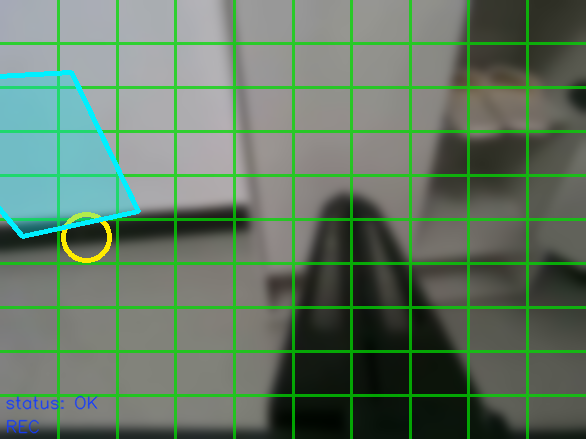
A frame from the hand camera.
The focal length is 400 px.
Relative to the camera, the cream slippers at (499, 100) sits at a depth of 0.630 m.
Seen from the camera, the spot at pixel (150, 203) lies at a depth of 0.913 m.
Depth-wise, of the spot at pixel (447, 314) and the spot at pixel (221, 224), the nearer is the spot at pixel (447, 314).
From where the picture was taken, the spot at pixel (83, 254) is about 0.941 m away.
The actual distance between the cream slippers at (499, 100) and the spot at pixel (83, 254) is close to 0.915 m.
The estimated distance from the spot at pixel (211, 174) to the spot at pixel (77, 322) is 0.404 m.
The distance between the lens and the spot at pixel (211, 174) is 0.887 m.
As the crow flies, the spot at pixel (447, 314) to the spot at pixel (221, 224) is 0.543 m.
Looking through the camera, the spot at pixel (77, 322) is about 0.824 m away.
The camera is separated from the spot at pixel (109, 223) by 0.931 m.
